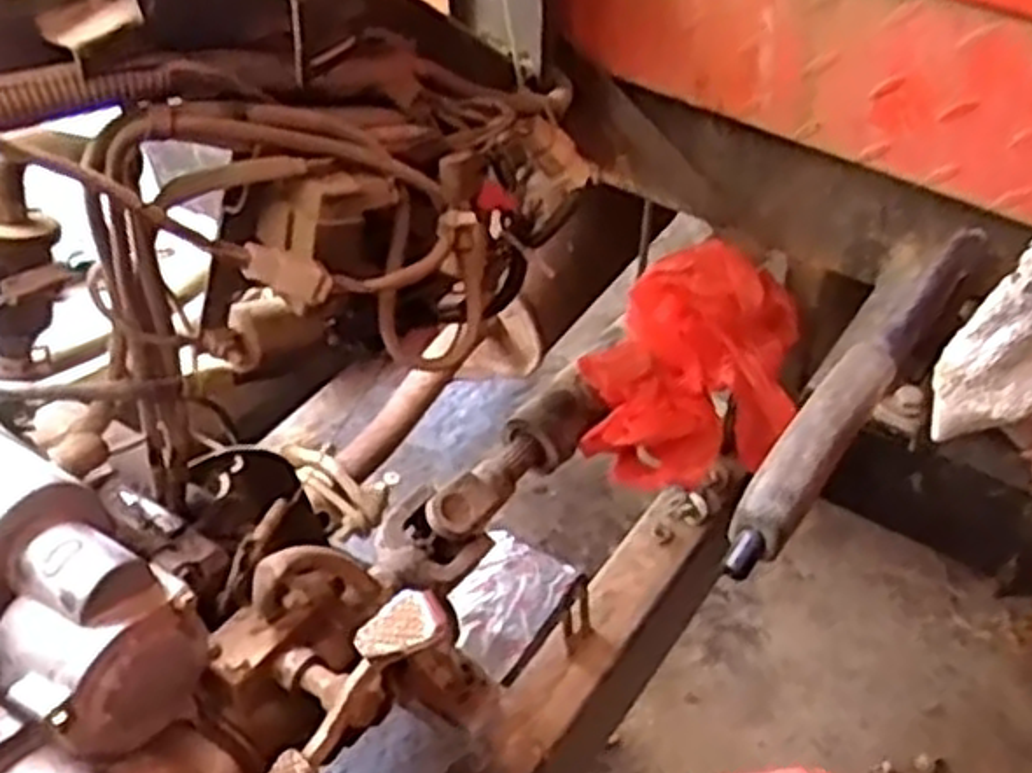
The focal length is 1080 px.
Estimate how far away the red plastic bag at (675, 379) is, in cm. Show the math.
Opposite edges: (691, 245), (691, 490)
True span ≈ 16.1 cm
Apparent span = 490 − 245 = 245 px
Distance = focal length × true span ÷ apparent span = 1080 × 16.1 ÷ 245 = 71.0 cm
